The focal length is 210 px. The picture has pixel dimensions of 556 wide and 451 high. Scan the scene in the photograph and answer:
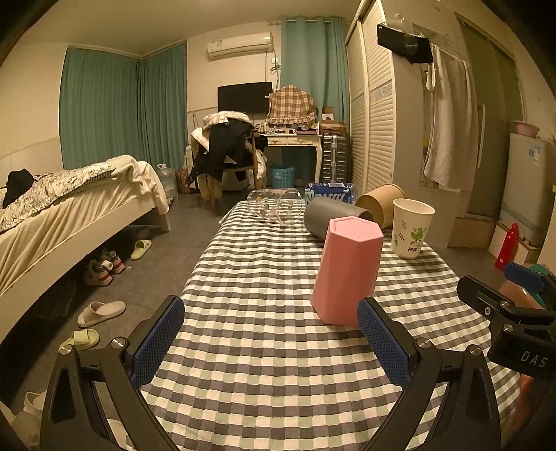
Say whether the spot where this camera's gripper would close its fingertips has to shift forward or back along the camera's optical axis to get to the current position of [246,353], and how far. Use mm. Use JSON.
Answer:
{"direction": "forward", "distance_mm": 39}

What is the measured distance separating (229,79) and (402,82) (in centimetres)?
233.2

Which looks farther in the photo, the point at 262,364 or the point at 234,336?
the point at 234,336

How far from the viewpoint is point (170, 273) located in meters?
1.13

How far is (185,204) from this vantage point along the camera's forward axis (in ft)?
7.52

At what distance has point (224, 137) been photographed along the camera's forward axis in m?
1.50

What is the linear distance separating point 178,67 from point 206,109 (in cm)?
98.3

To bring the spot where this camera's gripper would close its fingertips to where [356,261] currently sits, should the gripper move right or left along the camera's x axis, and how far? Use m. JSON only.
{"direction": "right", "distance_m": 0.071}

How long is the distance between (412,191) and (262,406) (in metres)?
1.43

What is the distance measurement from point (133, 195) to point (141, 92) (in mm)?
2772

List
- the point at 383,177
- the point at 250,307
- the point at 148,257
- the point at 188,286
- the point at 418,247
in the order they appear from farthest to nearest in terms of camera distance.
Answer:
the point at 383,177
the point at 148,257
the point at 418,247
the point at 188,286
the point at 250,307

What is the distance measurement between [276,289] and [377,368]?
0.15 m

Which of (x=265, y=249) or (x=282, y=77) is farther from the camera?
(x=282, y=77)

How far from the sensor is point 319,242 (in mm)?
348

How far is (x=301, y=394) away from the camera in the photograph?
133 millimetres

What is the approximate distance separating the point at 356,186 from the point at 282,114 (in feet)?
4.04

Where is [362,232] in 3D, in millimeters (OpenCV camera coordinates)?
(78, -4, 169)

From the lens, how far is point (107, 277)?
985 millimetres

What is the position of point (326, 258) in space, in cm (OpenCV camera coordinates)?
(5.0, 1.9, 18.5)

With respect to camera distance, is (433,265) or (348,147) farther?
(348,147)

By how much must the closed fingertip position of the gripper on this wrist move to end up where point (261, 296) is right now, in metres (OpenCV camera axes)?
(-0.011, 0.033, 0.109)

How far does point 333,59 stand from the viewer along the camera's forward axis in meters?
1.93

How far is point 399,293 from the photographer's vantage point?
22.7cm

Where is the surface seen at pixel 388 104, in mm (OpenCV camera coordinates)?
(859, -973, 1161)

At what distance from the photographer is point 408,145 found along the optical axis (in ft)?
3.32

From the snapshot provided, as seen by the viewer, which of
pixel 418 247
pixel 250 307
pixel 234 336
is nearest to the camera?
pixel 234 336

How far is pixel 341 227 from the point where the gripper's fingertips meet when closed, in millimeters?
90
